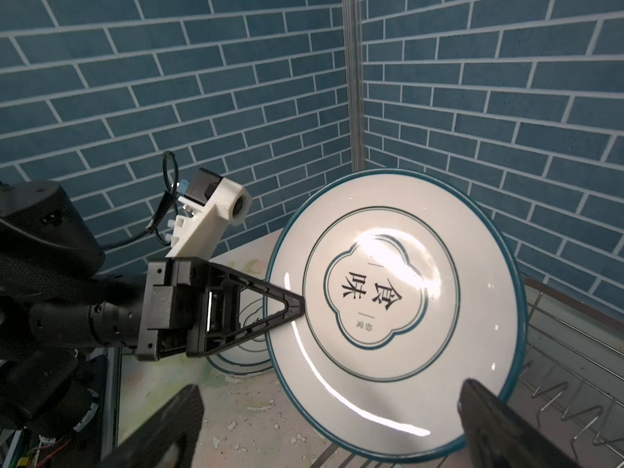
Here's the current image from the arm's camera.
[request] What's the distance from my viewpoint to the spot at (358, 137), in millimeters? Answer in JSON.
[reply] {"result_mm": 822}
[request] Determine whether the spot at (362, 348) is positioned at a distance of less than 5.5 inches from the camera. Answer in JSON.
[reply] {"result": false}
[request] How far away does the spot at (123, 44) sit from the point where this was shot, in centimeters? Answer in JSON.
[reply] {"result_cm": 51.2}
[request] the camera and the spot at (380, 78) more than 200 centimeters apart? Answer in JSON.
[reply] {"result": false}
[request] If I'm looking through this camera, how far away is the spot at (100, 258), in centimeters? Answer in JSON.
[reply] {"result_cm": 20.4}
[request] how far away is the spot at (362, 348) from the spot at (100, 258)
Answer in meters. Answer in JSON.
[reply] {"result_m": 0.202}
